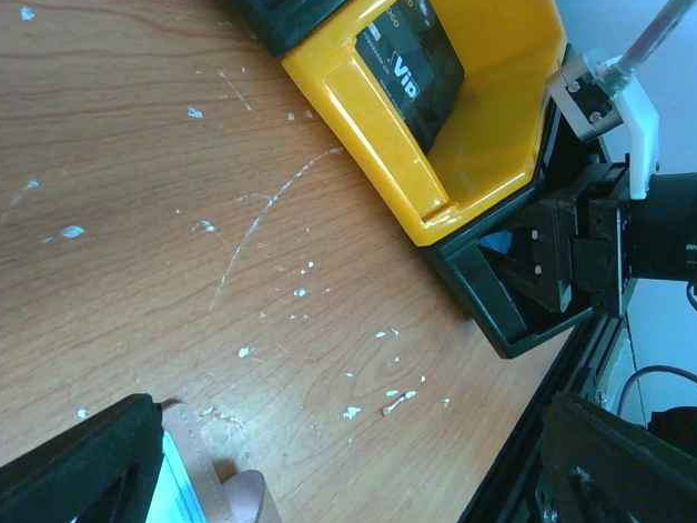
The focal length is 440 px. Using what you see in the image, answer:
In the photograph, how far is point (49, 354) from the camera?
0.443 feet

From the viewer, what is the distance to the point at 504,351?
11.82 inches

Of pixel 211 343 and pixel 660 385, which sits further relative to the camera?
pixel 660 385

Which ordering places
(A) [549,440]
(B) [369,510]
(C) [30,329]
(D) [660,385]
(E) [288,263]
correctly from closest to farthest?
1. (A) [549,440]
2. (C) [30,329]
3. (E) [288,263]
4. (B) [369,510]
5. (D) [660,385]

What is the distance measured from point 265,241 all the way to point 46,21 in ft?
0.360

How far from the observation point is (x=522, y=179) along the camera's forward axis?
0.237 meters

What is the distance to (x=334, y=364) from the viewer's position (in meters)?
0.223

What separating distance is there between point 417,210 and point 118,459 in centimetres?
18.4

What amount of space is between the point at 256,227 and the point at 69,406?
0.098m

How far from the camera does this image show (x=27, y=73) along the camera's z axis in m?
0.137

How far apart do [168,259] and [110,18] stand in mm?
90

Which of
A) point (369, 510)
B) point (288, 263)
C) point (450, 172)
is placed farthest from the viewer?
point (450, 172)

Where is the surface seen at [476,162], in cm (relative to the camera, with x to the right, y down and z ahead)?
(7.6, -5.9, 25.8)

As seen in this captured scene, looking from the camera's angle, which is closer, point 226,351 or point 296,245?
point 226,351

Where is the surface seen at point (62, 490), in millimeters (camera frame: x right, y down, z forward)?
(-43, 34, 64)

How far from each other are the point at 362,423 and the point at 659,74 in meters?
0.571

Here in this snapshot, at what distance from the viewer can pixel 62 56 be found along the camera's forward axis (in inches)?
5.68

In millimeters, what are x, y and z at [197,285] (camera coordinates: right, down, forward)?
(-61, 10, 173)

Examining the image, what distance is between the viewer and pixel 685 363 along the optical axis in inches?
24.89

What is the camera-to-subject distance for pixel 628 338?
2.141ft

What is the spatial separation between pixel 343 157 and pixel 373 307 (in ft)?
0.280

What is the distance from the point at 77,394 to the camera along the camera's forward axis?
14.0 cm
